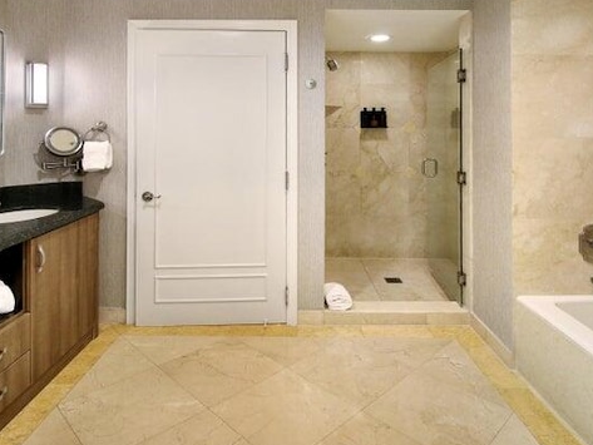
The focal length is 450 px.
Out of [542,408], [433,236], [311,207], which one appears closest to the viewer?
[542,408]

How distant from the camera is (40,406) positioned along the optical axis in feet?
7.20

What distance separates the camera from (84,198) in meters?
3.12

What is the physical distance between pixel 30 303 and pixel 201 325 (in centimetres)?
122

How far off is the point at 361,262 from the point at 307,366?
2.31 meters

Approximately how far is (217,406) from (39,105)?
2230 millimetres

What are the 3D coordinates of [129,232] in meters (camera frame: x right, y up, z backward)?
(-1.14, -0.07, -3.16)

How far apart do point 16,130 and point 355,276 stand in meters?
2.89

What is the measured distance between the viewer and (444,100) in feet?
12.8

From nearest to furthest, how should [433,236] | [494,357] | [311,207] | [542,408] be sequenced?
[542,408], [494,357], [311,207], [433,236]

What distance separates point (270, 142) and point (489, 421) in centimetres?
211

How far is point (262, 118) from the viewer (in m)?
3.11

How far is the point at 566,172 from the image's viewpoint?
247 cm

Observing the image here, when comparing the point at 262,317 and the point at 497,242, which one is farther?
the point at 262,317

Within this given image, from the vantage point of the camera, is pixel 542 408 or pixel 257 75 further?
pixel 257 75

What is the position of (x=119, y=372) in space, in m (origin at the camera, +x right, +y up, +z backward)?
(-0.97, -0.83, -2.53)

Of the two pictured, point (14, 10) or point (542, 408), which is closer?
point (542, 408)

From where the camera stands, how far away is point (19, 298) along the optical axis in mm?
2216

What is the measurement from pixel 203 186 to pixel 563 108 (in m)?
2.26

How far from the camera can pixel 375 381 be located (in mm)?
2395

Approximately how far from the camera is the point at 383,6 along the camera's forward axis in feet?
10.2

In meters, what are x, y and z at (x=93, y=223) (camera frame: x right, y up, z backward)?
(-1.28, -0.01, -2.92)

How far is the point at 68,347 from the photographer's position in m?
2.62
